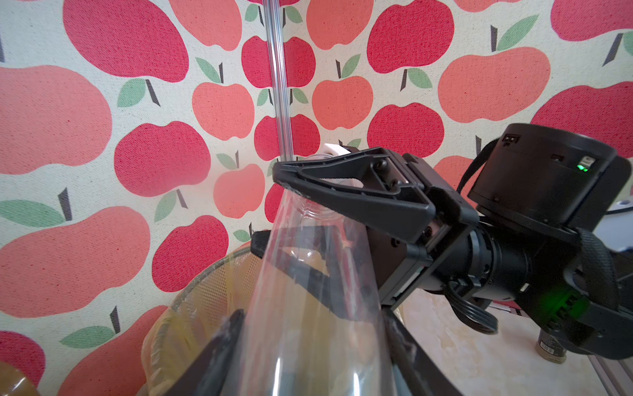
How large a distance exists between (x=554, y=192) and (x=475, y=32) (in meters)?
0.50

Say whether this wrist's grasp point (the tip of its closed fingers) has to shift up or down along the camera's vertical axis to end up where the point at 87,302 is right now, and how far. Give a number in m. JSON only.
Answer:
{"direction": "down", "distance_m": 0.113}

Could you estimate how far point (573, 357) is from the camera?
1.362 ft

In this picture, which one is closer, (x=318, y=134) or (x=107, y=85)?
(x=107, y=85)

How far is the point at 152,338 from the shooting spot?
205mm

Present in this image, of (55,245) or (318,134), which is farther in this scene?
(318,134)

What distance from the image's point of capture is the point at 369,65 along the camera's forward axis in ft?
1.90

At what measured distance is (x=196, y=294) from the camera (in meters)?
0.27

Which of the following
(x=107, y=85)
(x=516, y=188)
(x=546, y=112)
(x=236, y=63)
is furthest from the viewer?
(x=236, y=63)

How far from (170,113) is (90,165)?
0.17 m

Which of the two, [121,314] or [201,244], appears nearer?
[121,314]

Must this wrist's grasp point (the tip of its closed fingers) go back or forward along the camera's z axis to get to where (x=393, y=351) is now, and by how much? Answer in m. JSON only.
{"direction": "back", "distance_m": 0.019}

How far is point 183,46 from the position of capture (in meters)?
0.47

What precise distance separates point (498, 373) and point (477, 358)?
3.2 centimetres

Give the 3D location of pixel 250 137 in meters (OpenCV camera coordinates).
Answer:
(-0.181, -0.154, 0.649)

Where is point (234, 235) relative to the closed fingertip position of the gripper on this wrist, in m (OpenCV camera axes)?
(-0.216, 0.058, 0.520)

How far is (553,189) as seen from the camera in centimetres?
12.4

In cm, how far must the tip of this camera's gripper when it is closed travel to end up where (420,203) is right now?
7.4

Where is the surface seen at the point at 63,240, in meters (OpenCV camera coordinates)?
(-0.370, 0.065, 0.328)

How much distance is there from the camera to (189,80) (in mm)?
489

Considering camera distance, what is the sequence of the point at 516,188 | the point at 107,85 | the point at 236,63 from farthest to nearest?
the point at 236,63 > the point at 107,85 > the point at 516,188

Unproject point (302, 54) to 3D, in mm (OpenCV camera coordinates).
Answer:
(-30, -391, 661)

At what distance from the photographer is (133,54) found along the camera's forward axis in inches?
15.65

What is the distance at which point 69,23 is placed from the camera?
12.83 inches

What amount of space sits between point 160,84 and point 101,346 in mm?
452

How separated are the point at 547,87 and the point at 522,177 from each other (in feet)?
1.58

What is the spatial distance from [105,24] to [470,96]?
709 mm
